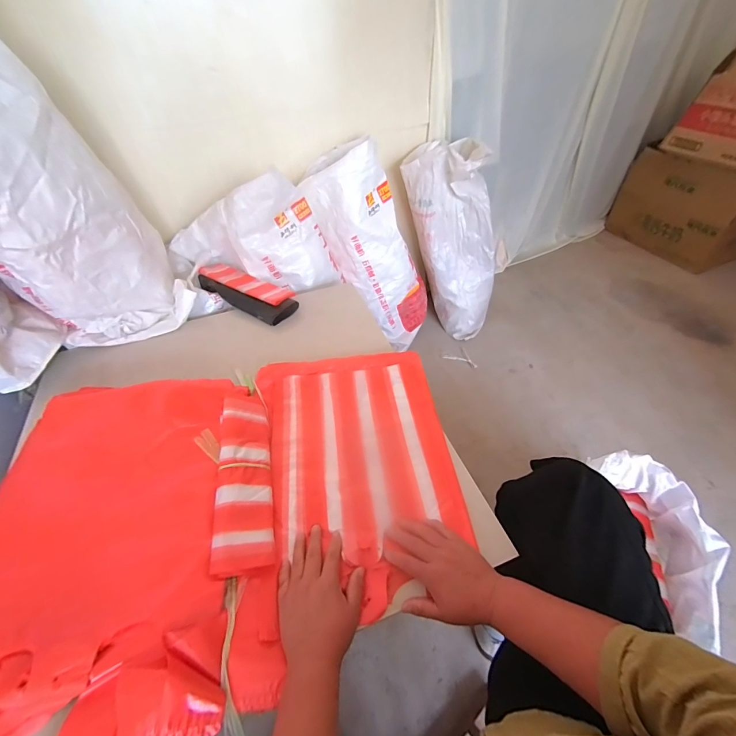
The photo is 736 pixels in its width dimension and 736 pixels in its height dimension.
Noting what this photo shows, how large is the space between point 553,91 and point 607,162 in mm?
574

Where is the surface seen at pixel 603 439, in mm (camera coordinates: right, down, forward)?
(752, 228, 1124)

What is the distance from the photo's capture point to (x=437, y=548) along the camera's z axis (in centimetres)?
50.4

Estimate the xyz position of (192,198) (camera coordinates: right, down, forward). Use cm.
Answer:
(-52.5, -50.4, 105.1)

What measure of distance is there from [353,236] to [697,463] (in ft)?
3.97

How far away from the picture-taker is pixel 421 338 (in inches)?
56.07

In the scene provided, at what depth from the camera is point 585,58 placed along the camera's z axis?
1.32m

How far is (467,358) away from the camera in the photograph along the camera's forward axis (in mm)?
1379

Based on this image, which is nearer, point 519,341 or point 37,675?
point 37,675

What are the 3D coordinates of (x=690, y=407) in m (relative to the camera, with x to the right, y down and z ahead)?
(1.065, 0.130, 1.165)

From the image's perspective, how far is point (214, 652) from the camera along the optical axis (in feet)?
1.46

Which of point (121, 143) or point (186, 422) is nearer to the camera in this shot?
point (186, 422)

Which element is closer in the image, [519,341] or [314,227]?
[314,227]

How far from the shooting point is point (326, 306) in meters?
0.93

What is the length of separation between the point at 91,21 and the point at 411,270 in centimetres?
97.9

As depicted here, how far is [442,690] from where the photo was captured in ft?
2.42

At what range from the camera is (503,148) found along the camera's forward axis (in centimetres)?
148.6

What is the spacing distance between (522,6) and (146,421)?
1710mm

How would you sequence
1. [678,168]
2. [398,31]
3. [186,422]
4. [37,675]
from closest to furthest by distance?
[37,675]
[186,422]
[398,31]
[678,168]

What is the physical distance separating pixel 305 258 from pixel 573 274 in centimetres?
131.4

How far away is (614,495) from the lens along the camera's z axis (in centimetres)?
51.9

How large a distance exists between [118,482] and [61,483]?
88 mm

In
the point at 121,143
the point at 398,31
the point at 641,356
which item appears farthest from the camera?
the point at 641,356
